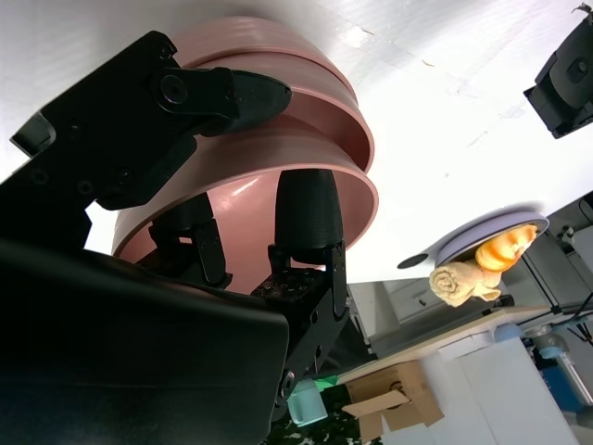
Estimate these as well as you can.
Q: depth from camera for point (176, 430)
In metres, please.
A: 0.072m.
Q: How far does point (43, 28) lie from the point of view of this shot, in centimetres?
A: 17.4cm.
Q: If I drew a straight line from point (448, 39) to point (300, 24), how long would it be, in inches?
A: 4.4in.
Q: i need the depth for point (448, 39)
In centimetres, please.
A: 25.2cm.
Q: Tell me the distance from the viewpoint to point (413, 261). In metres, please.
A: 0.620m.
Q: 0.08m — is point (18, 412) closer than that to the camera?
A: Yes.
